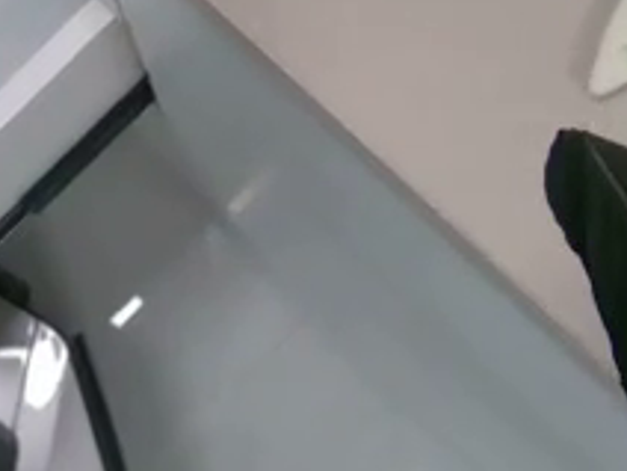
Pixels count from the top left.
Let me know the depth of the spot at (391, 22). Report lengths in cm. Return JSON. Answer: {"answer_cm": 26.3}
Give me the depth of the spot at (341, 271). Report lengths in cm. Return JSON. Answer: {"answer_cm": 60.0}
How distant is the spot at (60, 232) from the spot at (113, 199), in cm? Return JSON. Answer: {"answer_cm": 6.7}
Please tell me the depth of the spot at (113, 199) as seen from the camera. Report lengths in cm. Return JSON. Answer: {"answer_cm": 100.8}
